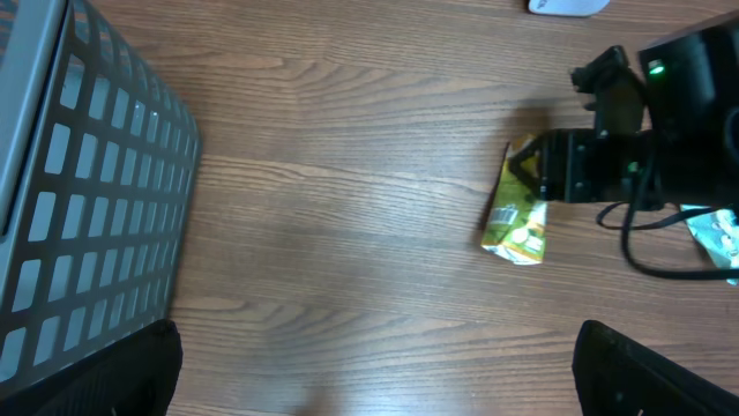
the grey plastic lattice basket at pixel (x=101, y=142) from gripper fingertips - 22.6 cm
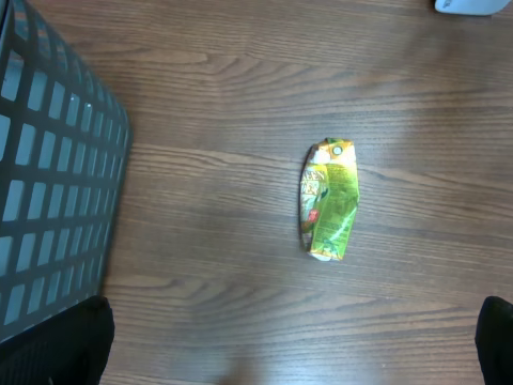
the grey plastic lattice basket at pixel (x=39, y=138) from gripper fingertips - 22.7 cm
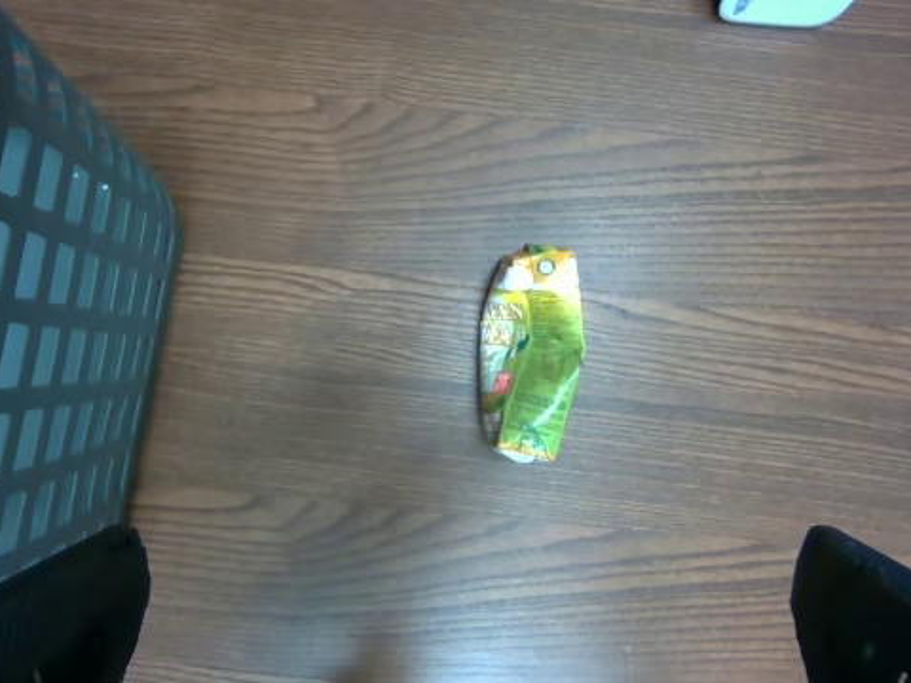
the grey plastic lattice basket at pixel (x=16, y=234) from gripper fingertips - 22.6 cm
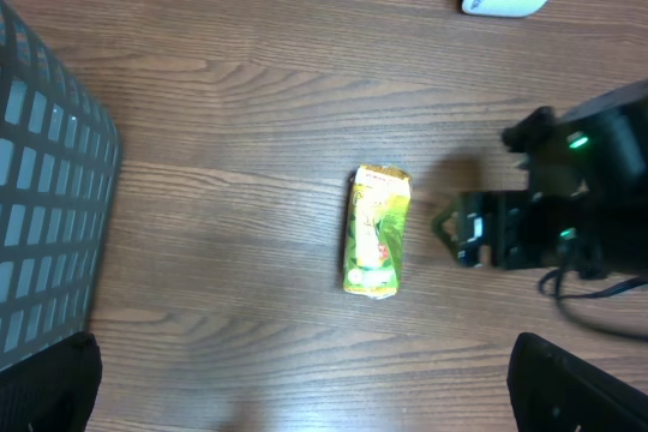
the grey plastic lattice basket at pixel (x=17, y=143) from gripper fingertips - 22.7 cm
